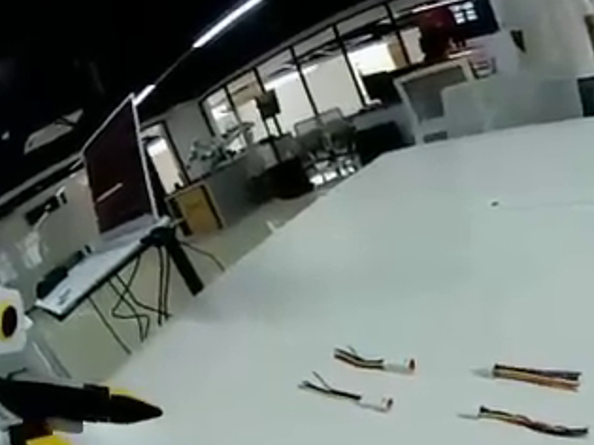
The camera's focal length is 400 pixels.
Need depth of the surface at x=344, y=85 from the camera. 5.54 m
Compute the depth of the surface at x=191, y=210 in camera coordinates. 5.21 m
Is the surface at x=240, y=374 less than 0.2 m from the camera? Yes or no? no
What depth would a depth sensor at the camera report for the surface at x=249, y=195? 5.37 m
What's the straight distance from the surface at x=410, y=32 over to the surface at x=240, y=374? 5.58 m
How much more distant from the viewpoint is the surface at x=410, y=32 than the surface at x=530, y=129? 4.04 m
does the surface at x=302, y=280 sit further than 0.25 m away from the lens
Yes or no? yes
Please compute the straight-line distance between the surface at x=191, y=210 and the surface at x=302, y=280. 4.83 m
